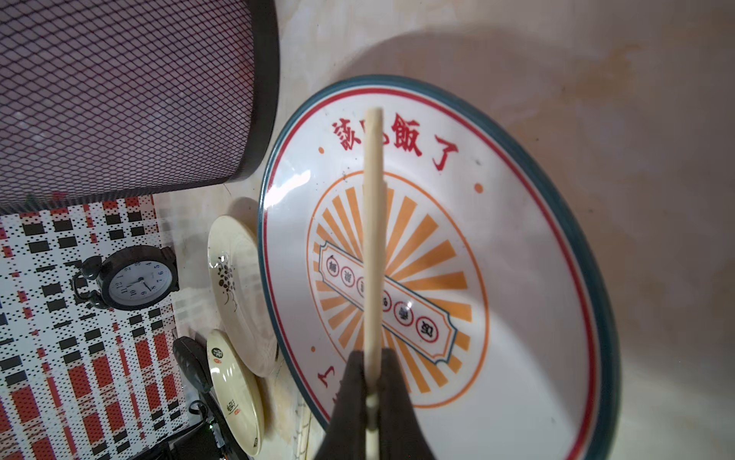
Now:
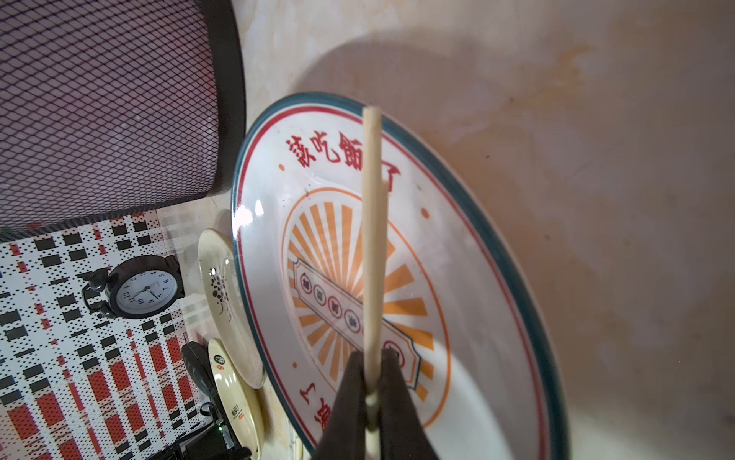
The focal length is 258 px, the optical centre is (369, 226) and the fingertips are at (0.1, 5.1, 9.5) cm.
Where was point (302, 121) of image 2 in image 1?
[355, 103]
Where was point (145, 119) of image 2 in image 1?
[182, 99]
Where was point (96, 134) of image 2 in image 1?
[136, 110]
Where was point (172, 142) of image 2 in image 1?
[206, 123]
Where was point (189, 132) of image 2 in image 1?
[223, 115]
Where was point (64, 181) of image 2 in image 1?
[99, 154]
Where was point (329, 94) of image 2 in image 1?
[391, 77]
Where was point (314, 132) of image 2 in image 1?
[365, 114]
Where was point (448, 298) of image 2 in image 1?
[492, 269]
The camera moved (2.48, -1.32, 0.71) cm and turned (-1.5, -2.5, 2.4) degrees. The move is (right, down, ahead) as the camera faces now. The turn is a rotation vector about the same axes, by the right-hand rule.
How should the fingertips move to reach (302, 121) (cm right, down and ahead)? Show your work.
Same point in image 1: (355, 103)
Lens distortion: small
Corrected for the turn = (355, 103) rotated by (1.5, 2.5, -2.4) degrees = (361, 95)
Parallax in x = 361 - 302 = 59 px
Pixels from centre = 361 - 369 = -8 px
Depth = (focal length * move right - pixels from centre * move ahead) / parallax = (258 * 2.48 - (-8) * 0.71) / 59 = (639.84 - (-5.68)) / 59 = 645.52 / 59 = 10.9 cm
Right of the camera ≈ -2.8 cm
Down from the camera ≈ -4.1 cm
From the fingertips = (right, down, depth) - fingertips = (-2.8, -4.1, 10.9) - (0.1, 5.1, 9.5) = (-2.9, -9.2, 1.4) cm
Would closing now pinch that exact spot? no
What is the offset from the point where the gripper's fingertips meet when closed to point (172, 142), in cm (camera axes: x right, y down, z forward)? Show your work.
Same point in image 1: (206, 123)
Lens distortion: small
Corrected for the turn = (206, 123) rotated by (1.5, 2.5, -2.4) degrees = (216, 125)
Parallax in x = 216 - 172 = 44 px
Pixels from centre = 216 - 369 = -153 px
Depth = (focal length * move right - pixels from centre * move ahead) / parallax = (258 * 2.48 - (-153) * 0.71) / 44 = (639.84 - (-108.63)) / 44 = 748.47 / 44 = 17.0 cm
Right of the camera ≈ -13.1 cm
Down from the camera ≈ -5.2 cm
From the fingertips = (right, down, depth) - fingertips = (-13.1, -5.2, 17.0) - (0.1, 5.1, 9.5) = (-13.2, -10.3, 7.5) cm
Would closing now pinch that exact spot? no
